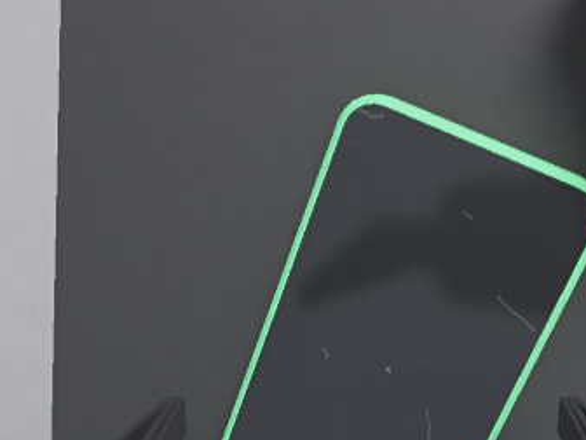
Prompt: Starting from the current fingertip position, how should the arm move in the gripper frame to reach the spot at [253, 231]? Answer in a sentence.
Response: Shift 3.3 cm left, 2.8 cm up and 5.3 cm forward.

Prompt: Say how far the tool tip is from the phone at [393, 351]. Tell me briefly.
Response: Roughly 3.5 cm.

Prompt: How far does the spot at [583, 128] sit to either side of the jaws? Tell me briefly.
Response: Estimate: 5.2 cm right.

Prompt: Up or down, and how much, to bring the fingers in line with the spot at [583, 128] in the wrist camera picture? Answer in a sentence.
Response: I'd say 5.8 cm up.

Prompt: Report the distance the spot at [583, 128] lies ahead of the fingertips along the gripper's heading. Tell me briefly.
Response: Approx. 3.5 cm.

